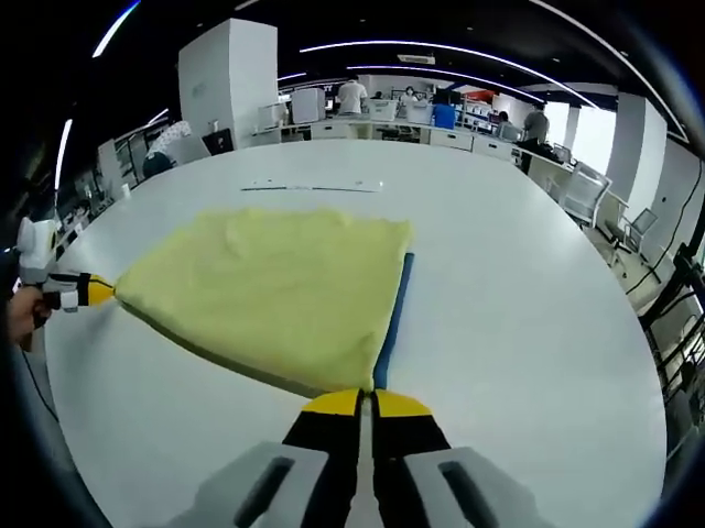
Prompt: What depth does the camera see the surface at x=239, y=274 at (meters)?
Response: about 0.206 meters

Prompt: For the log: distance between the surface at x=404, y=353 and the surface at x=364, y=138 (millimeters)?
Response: about 2787 millimeters

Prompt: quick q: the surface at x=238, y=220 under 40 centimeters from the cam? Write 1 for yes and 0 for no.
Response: 1

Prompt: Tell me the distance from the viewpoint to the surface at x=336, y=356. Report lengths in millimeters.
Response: about 138 millimeters

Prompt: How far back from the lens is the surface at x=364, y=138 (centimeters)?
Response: about 233.3 centimeters

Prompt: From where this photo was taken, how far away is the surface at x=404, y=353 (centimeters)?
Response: about 15.2 centimeters

